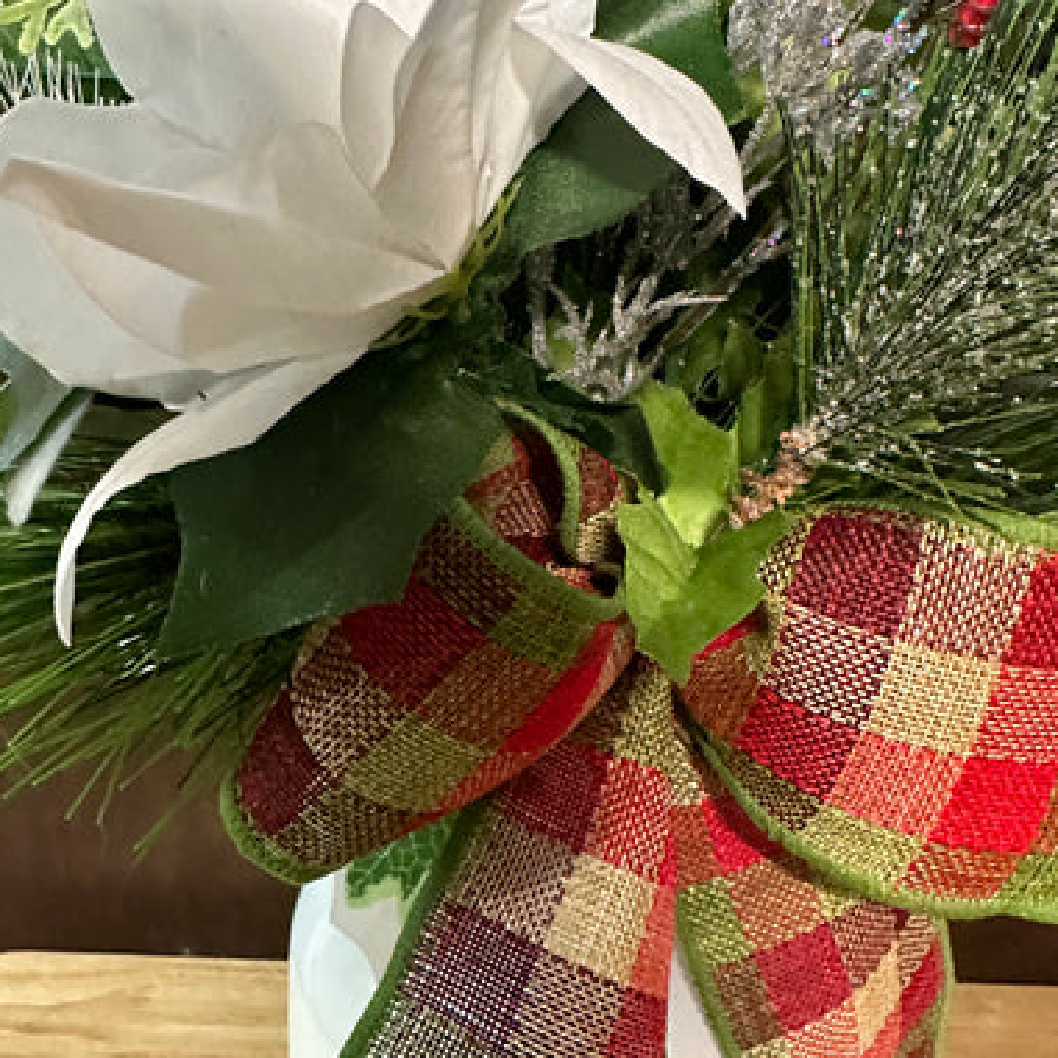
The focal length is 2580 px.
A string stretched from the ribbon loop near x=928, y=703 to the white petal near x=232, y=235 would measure 0.16 m.
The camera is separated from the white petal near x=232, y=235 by 0.39 m.
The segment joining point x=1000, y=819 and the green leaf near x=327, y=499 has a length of 0.15 m.
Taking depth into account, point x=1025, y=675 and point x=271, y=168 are 0.18 m apart.
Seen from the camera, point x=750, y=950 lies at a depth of 0.50 m.
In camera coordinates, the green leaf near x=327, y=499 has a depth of 0.43 m.
